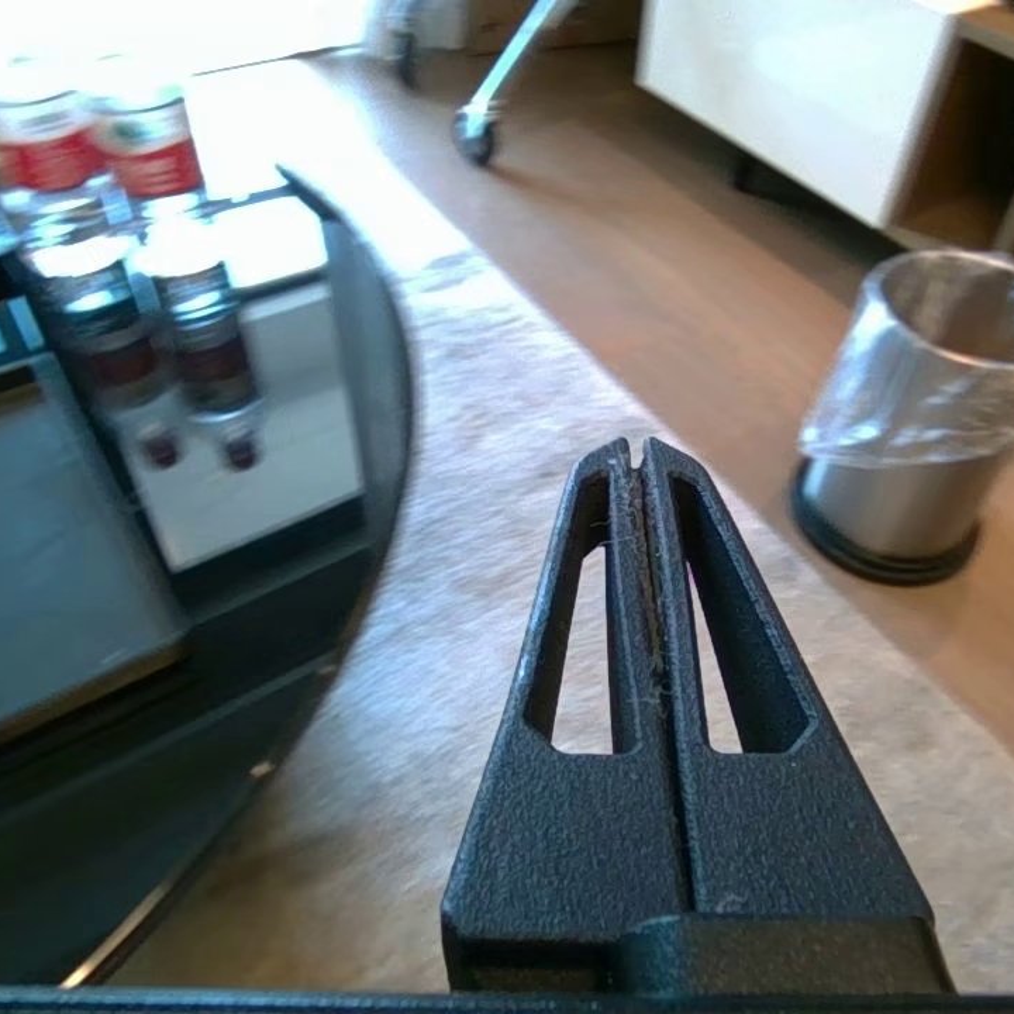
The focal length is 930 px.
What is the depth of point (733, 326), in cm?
136.9
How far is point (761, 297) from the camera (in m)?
1.427
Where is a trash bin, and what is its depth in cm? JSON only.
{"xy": [903, 455], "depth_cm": 86.2}
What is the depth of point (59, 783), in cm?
36.0
